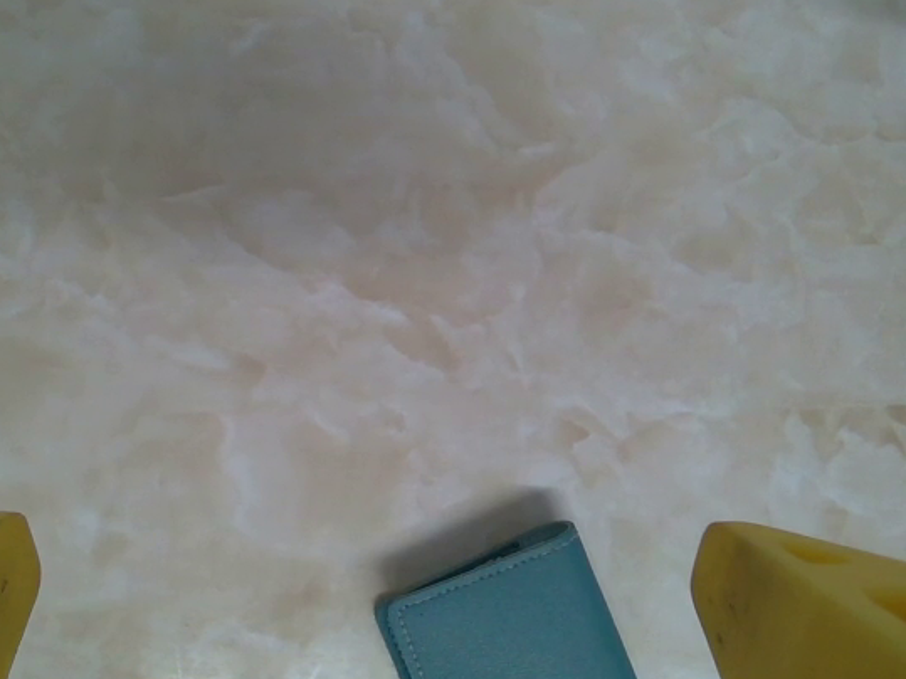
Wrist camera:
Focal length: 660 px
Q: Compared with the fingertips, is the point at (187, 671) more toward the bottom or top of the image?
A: bottom
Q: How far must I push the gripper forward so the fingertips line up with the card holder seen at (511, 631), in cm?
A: 8.0 centimetres
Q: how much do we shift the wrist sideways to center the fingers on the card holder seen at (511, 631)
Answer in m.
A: right by 0.049 metres
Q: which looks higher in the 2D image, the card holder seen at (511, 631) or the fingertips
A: the fingertips
